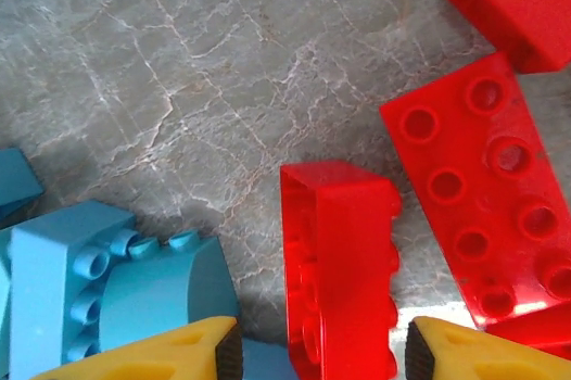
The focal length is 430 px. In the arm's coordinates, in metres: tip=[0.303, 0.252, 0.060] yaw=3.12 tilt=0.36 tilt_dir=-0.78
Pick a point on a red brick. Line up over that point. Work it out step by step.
Red brick: pixel (340, 288)
Going straight down, the gripper lands at: (333, 314)
Error right in the image ≈ 0.001 m
Error up in the image ≈ 0.007 m
Image right, in the arm's axes = (cos(yaw), sin(yaw)) = (cos(3.12), sin(3.12)) = (-1.000, 0.022)
Image up, in the arm's axes = (-sin(yaw), cos(yaw)) = (-0.022, -1.000)
Move = error right · image right + error up · image up = 0.001 · (-1.000, 0.022) + 0.007 · (-0.022, -1.000) = (-0.001, -0.007) m
Target = tip + move = (0.303, 0.252) + (-0.001, -0.007) = (0.302, 0.245) m
Distance to move = √((-0.001)² + (-0.007)²) = 0.007 m
Already lined up (within 0.02 m)? 0.007 < 0.02, so yes
